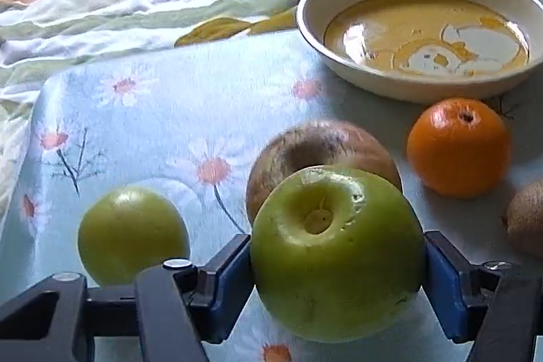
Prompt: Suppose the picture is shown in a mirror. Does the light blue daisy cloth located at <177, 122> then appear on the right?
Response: yes

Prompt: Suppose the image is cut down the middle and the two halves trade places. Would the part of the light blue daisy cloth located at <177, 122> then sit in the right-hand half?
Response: yes

